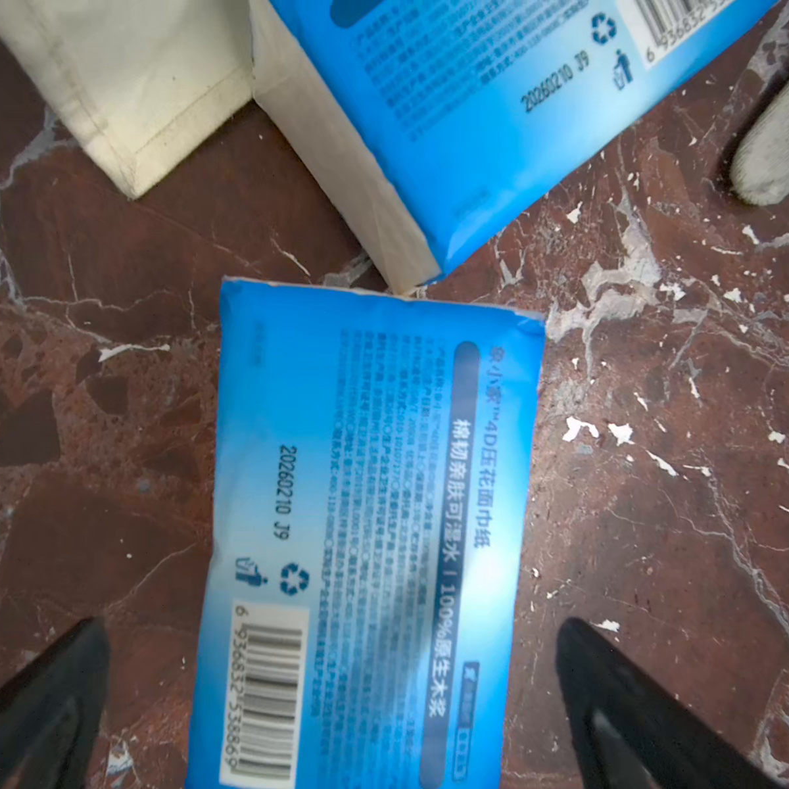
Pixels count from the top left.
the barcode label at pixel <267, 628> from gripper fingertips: 29 millimetres
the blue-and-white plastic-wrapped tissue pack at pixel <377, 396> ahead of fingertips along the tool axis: 41 millimetres
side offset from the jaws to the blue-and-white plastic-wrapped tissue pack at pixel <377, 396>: 10 millimetres to the right
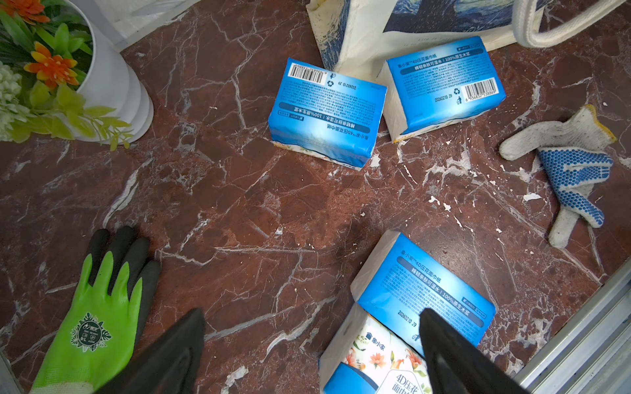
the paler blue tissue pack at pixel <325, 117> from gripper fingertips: 219 millimetres
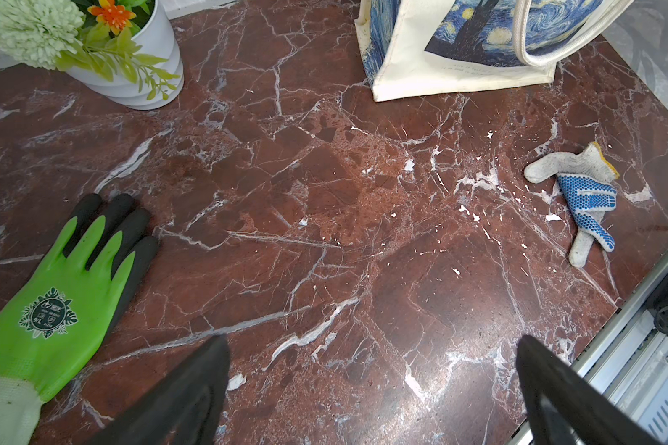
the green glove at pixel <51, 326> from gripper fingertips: 377 millimetres
